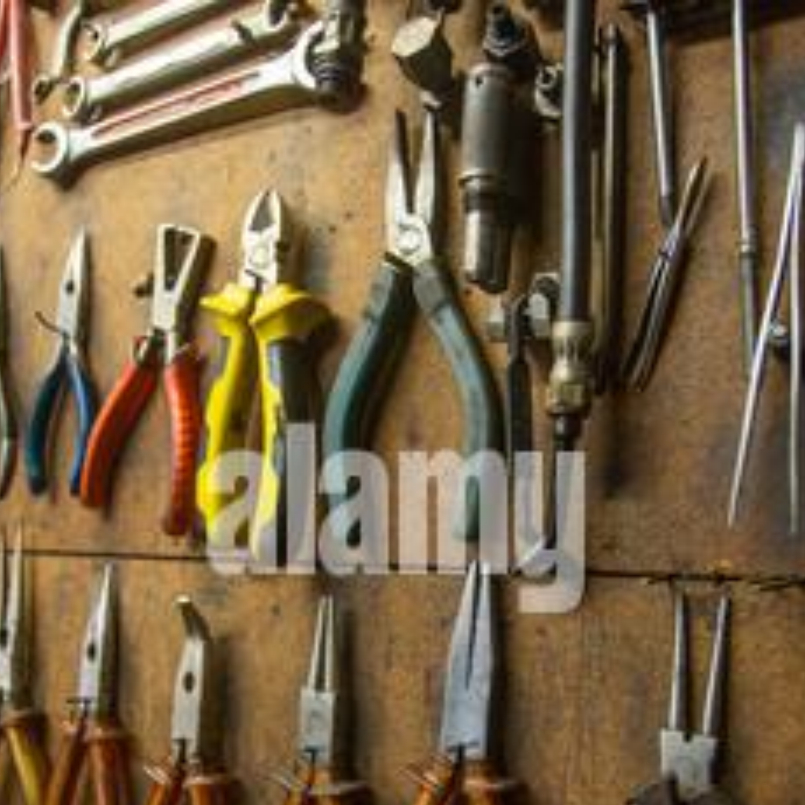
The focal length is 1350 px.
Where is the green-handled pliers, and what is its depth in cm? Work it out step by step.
Location: (393, 320)
Edge pixels: (344, 533), (428, 113)
Size in pixels = √((428 − 344)² + (533 − 113)²) = 428 px
Physical size ≈ 20.6 cm
Distance from the camera = focal length × physical size / size in pixels = 1350 × 20.6 / 428 = 65.0 cm
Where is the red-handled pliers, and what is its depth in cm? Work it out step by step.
Location: (145, 376)
Edge pixels: (162, 530), (187, 229)
Size in pixels = √((187 − 162)² + (530 − 229)²) = 302 px
Physical size ≈ 16.7 cm
Distance from the camera = focal length × physical size / size in pixels = 1350 × 16.7 / 302 = 74.7 cm
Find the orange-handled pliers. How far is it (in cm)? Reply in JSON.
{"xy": [187, 785], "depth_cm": 71.3}
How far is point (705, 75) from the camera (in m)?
0.59
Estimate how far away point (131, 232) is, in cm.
80.2
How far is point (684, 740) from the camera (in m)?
0.57
